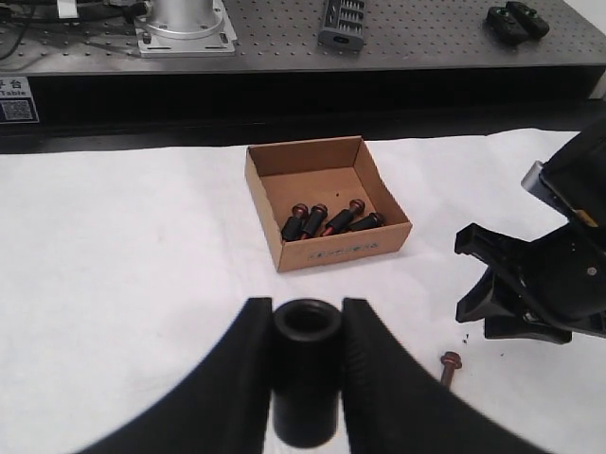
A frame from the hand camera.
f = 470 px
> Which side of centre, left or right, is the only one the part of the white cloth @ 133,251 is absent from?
right
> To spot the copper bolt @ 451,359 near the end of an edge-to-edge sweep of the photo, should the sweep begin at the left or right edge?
left
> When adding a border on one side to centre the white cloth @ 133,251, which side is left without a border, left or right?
right
